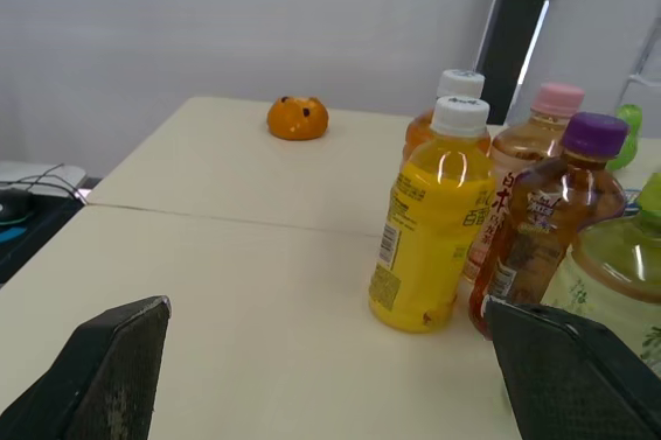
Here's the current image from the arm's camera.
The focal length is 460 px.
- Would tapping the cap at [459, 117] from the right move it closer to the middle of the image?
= yes
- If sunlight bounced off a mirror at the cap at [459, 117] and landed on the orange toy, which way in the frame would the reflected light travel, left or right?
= left
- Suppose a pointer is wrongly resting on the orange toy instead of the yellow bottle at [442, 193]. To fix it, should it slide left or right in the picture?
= right
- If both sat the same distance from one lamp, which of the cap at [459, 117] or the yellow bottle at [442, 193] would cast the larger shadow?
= the yellow bottle
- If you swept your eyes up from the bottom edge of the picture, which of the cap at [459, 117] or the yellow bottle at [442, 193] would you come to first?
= the yellow bottle
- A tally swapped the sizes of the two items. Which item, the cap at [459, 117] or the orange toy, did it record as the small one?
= the orange toy
